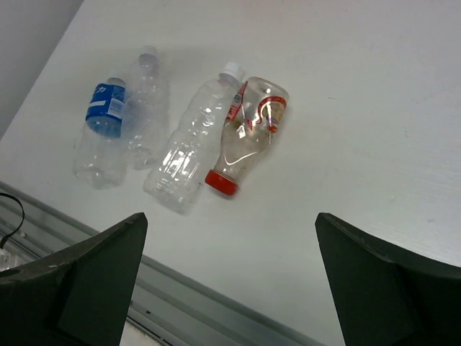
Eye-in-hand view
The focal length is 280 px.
Operator: Is it left or right that the short bare bottle near (x=148, y=104) needs to move in order to be horizontally centred in the image?
Robot: Right.
Operator: Someone wants to drag the blue-label bottle near (x=102, y=130) to the long bare bottle near (x=189, y=151). Do they drag it right or left in the picture?
Robot: Right.
Operator: Along the horizontal axis of the image, is the red-label bottle near (x=252, y=130) left or right of the blue-label bottle near (x=102, y=130)?
Robot: Right.
Operator: gripper goes 74 cm forward, fingertips past the short bare bottle near (x=148, y=104)?
Robot: Yes.
